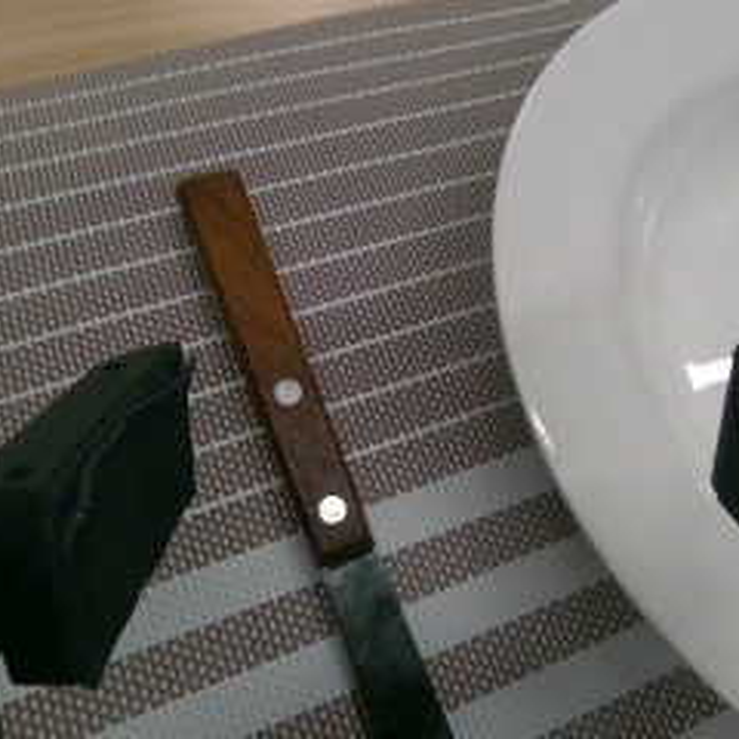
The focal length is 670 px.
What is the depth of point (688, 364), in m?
0.166
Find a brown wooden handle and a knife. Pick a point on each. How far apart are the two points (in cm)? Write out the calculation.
Brown wooden handle: at (214, 201), depth ≈ 16.3 cm
Knife: at (401, 700), depth ≈ 13.4 cm
Difference across the image ≈ 11.7 cm
Depth difference = 16.3 - 13.4 = 2.9 cm
Straight-line distance = √(difference across the image² + depth difference²) = √(11.7² + 2.9²) = 12.1 cm
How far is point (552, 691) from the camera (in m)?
0.141
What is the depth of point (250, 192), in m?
0.180
